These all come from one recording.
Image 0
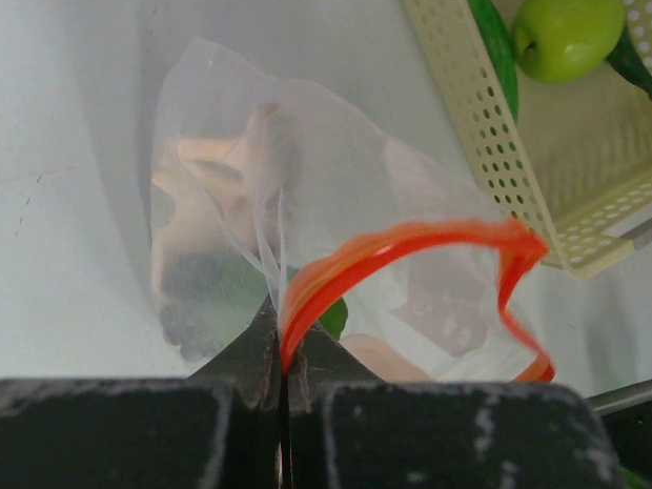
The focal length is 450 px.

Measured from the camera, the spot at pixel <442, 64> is 39 centimeters away.
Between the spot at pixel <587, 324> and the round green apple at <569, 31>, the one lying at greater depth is the spot at pixel <587, 324>.
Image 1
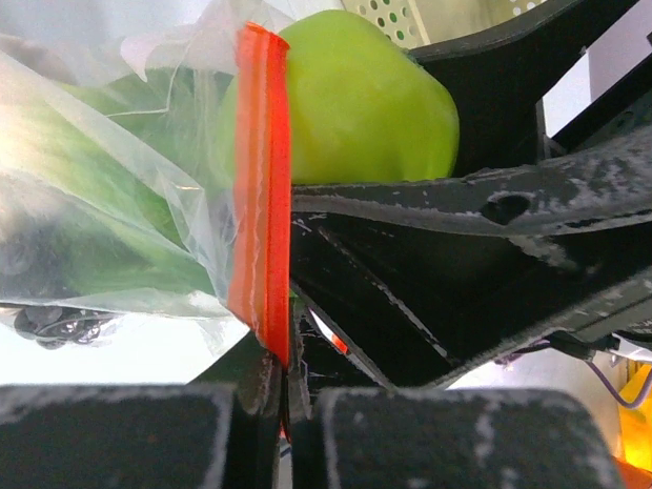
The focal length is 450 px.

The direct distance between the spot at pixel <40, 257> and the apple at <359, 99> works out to 28 centimeters.
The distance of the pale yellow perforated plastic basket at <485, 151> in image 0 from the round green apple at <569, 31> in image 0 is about 11 centimeters.
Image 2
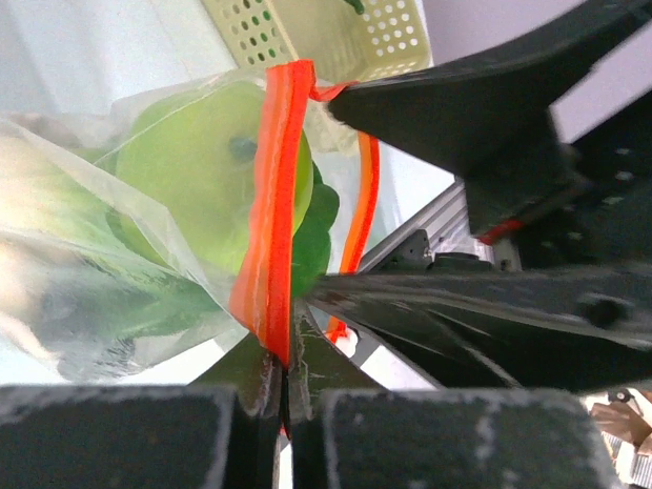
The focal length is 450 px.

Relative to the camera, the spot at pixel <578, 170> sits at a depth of 19 centimeters.
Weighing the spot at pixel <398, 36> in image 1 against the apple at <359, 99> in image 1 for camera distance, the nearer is the apple at <359, 99> in image 1.
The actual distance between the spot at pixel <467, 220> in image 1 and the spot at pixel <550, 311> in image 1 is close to 3 centimeters.
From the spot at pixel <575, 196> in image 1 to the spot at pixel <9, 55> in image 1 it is 33 centimeters.
